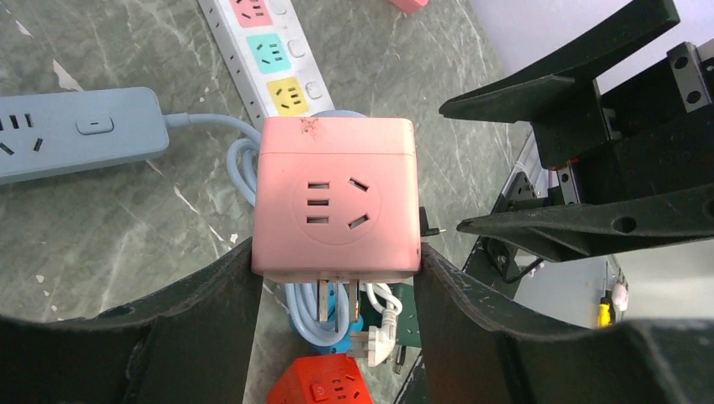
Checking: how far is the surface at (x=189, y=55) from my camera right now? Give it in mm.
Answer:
The depth is 309 millimetres.
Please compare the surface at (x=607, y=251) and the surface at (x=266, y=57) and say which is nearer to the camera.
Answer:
The surface at (x=607, y=251) is nearer.
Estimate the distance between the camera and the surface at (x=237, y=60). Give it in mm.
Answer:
The camera is 311 millimetres from the surface at (x=237, y=60).
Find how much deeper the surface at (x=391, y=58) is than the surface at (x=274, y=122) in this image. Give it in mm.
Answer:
I'd say 354 millimetres.
